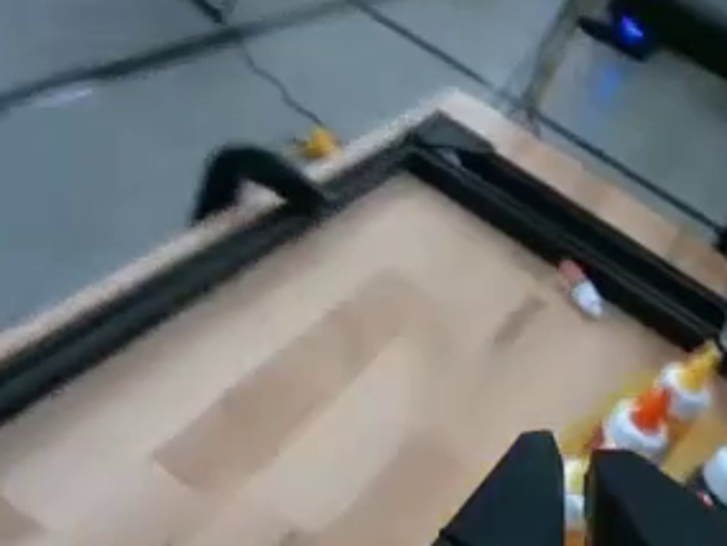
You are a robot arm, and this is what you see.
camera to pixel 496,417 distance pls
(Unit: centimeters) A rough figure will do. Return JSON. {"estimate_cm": 49}
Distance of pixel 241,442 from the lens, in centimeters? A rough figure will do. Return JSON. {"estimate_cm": 42}
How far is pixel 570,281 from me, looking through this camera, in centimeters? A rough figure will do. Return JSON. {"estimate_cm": 62}
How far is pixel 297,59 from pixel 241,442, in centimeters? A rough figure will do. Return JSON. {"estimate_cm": 233}
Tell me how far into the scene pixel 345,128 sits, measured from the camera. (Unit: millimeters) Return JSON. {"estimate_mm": 2414}
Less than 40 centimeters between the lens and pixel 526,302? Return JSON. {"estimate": false}
